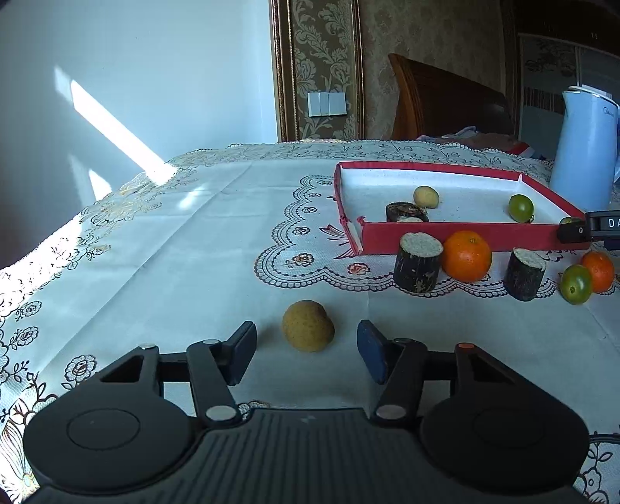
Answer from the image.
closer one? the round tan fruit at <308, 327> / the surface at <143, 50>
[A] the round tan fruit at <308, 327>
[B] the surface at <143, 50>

[A] the round tan fruit at <308, 327>

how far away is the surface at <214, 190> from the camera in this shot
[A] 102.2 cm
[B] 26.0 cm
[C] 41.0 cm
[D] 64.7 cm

[C] 41.0 cm

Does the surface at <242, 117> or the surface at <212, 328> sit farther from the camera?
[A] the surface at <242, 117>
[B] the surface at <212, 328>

[A] the surface at <242, 117>

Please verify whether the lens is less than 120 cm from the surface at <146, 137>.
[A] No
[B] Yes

[B] Yes

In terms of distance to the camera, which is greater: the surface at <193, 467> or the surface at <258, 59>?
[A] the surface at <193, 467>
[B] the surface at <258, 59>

[B] the surface at <258, 59>

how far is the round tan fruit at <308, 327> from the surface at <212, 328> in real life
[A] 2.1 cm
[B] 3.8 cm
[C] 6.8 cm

[C] 6.8 cm

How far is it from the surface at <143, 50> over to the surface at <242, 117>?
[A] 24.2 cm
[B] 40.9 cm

[B] 40.9 cm

